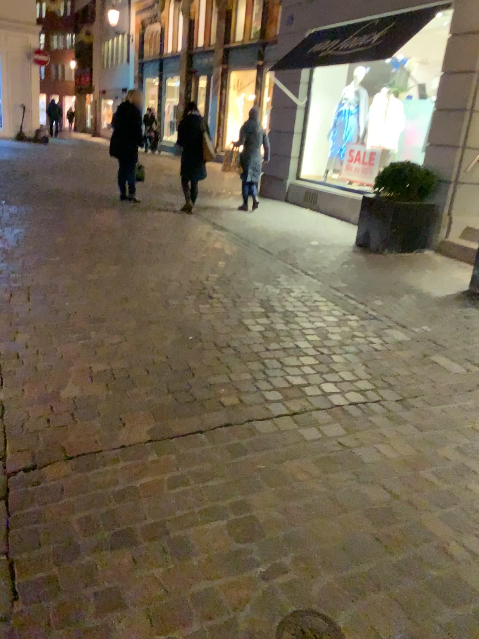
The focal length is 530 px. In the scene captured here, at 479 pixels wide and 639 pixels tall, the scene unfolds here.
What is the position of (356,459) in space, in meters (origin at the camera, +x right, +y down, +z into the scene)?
(0.49, 0.61, 2.19)

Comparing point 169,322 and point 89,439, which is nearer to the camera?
point 89,439

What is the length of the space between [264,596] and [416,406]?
1488 millimetres

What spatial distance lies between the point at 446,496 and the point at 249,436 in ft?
2.65

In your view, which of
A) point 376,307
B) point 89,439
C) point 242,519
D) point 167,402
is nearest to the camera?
point 242,519

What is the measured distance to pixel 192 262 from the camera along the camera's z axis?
486cm

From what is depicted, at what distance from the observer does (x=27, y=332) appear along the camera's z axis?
124 inches

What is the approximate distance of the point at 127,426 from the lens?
2.27 metres

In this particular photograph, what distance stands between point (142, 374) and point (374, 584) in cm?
153

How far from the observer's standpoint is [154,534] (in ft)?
5.62

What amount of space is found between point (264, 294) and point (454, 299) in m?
1.80

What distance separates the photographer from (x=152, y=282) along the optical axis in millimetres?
4184

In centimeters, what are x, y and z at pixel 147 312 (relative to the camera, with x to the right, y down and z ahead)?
(-61, 0, 357)

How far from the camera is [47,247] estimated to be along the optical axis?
16.1ft

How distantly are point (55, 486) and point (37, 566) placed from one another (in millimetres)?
356

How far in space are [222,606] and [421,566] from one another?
655 mm

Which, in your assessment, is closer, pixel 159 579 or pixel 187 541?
pixel 159 579

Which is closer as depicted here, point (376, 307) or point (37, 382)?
point (37, 382)

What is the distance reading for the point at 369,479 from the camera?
2070 millimetres

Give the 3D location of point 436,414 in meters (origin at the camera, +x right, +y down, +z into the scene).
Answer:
(0.99, 0.51, 2.65)

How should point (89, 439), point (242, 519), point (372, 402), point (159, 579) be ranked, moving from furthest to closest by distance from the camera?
point (372, 402)
point (89, 439)
point (242, 519)
point (159, 579)

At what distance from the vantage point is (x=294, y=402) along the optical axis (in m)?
2.60

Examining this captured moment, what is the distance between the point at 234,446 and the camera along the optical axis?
2203mm
